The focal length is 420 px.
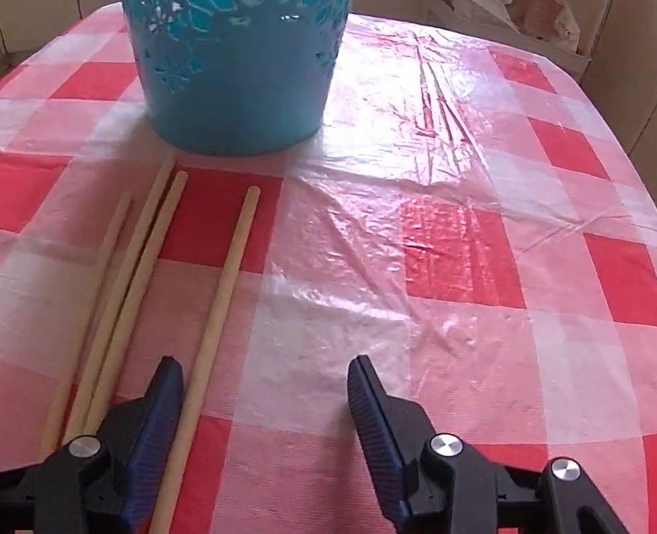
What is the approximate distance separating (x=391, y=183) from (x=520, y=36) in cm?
75.7

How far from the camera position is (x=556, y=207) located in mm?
206

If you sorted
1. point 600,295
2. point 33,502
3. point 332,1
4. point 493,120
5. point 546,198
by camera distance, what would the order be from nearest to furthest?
1. point 33,502
2. point 332,1
3. point 600,295
4. point 546,198
5. point 493,120

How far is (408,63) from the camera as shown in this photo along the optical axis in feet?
0.937

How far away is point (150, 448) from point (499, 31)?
884mm

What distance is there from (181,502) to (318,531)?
4.0 centimetres

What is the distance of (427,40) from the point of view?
323mm

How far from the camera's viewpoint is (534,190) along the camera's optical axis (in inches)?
8.31

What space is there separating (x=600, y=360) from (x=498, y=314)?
5.5 centimetres

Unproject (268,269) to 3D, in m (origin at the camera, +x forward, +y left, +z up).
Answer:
(0.155, 0.022, -0.001)

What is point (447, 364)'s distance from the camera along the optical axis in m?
0.140

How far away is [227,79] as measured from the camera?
0.157 meters

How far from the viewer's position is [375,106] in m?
0.239

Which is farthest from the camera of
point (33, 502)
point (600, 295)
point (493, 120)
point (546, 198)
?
point (493, 120)

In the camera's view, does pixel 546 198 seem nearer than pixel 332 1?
No

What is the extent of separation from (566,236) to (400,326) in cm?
11.6

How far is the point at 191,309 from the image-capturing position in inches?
5.46

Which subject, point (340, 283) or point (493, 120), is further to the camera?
point (493, 120)

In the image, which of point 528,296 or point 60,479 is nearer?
point 60,479

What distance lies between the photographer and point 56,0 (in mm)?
859

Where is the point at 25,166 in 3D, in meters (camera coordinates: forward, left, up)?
(0.170, 0.156, 0.054)

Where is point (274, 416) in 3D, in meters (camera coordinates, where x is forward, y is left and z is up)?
(0.120, 0.015, -0.046)

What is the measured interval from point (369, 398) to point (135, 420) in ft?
0.188
